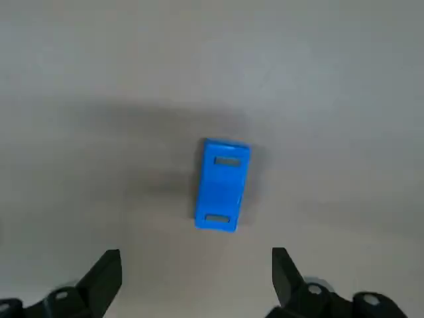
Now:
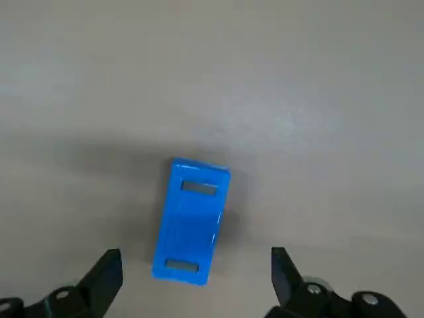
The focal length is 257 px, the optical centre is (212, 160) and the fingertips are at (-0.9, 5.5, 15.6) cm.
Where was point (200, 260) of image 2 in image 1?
[230, 214]
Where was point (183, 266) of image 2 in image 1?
[217, 219]
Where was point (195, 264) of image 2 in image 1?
[226, 217]
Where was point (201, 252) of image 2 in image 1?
[231, 209]
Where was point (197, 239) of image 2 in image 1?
[227, 199]
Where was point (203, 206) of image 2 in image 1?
[230, 176]
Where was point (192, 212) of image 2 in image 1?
[222, 181]
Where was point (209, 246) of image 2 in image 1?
[236, 204]
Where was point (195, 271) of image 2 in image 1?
[227, 222]
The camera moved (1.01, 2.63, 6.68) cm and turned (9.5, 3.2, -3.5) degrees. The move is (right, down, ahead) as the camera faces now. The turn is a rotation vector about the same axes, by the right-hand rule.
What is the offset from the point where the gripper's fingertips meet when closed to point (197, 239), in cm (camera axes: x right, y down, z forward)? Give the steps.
Match in image 1: (227, 199)
Lens distortion: small
With the camera's turn undone = (227, 199) rotated by (-9.5, -3.2, 3.5) degrees = (209, 244)
Disparity in x = 209 - 197 = 12 px
Pixels from centre = 209 - 212 = -3 px
Depth = (focal length * move right - pixels from centre * move ahead) / disparity = (257 * 1.01 - (-3) * 6.68) / 12 = (259.57 - (-20.04)) / 12 = 279.61 / 12 = 23.3 cm
Right of the camera = (x - centre x) * depth / focal length = (197 - 212) * 23.3 / 257 = -1.4 cm
Down from the camera = (y - centre y) * depth / focal length = (239 - 160) * 23.3 / 257 = 7.2 cm
Offset = (right, down, depth) - fingertips = (-1.4, 7.2, 23.3) - (-0.9, 5.5, 15.6) = (-0.5, 1.7, 7.7) cm
Is that point where the fingertips would close? no
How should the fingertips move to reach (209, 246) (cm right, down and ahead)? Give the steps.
Match in image 1: (236, 204)
Lens distortion: small
With the camera's turn undone = (236, 204) rotated by (-9.5, -3.2, 3.5) degrees = (218, 250)
Disparity in x = 218 - 209 = 9 px, too small to triangulate
Depth by eye ~ 22.6 cm
Right of the camera = (x - centre x) * depth / focal length = (209 - 212) * 22.6 / 257 = -0.3 cm
Down from the camera = (y - centre y) * depth / focal length = (246 - 160) * 22.6 / 257 = 7.6 cm
Offset = (right, down, depth) - fingertips = (-0.3, 7.6, 22.6) - (-0.9, 5.5, 15.6) = (0.6, 2.1, 7.0) cm
Is that point where the fingertips would close? no
